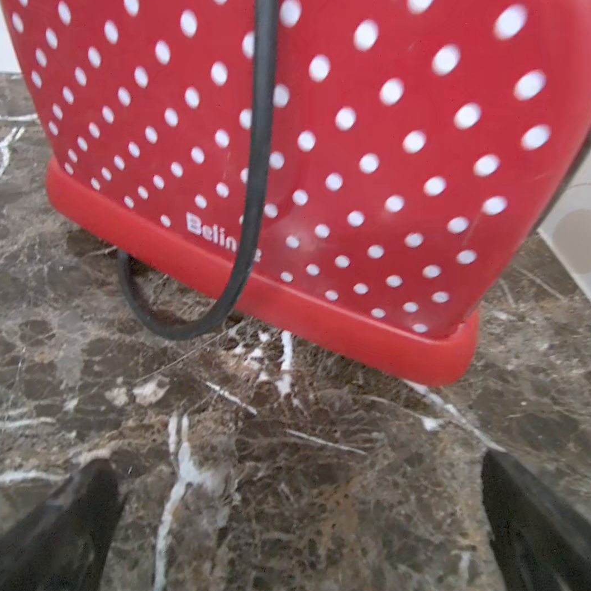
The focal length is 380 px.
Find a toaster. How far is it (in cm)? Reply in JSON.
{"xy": [344, 103], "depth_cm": 12.3}
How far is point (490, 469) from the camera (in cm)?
9.1
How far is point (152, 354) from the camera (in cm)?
19.8
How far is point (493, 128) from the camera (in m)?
0.114
